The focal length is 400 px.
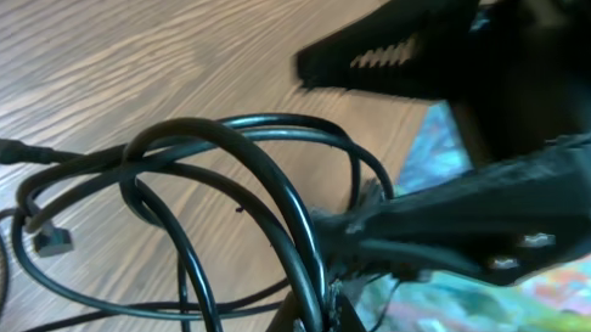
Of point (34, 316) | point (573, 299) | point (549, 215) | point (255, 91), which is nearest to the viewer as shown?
point (549, 215)

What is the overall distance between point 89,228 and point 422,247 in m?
0.329

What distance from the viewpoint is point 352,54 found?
0.520 ft

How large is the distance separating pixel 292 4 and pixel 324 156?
0.851ft

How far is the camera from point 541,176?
9.9cm

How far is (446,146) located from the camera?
1.034m

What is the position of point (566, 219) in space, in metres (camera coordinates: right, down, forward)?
(0.069, 0.014, 0.096)

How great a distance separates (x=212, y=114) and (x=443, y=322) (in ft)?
4.676

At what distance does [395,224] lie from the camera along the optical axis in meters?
0.118

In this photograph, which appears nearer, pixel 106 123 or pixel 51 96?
pixel 51 96

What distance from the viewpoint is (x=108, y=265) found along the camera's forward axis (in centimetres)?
36.8

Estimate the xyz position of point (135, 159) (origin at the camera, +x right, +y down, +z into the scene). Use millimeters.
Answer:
(-43, -2, 110)

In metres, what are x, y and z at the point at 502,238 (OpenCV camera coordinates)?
(0.067, 0.024, 0.123)

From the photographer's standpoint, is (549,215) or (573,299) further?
(573,299)

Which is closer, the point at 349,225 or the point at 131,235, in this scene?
the point at 349,225

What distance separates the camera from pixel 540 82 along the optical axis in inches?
4.79

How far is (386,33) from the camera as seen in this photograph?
0.150 metres

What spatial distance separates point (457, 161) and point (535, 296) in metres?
0.575

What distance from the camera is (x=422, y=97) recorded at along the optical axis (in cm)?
18.5

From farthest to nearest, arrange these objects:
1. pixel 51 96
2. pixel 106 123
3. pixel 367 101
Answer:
pixel 367 101 > pixel 106 123 > pixel 51 96

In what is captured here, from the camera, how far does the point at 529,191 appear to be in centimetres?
9.9

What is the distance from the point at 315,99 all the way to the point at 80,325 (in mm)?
433

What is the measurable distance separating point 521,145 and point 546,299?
136.6 centimetres
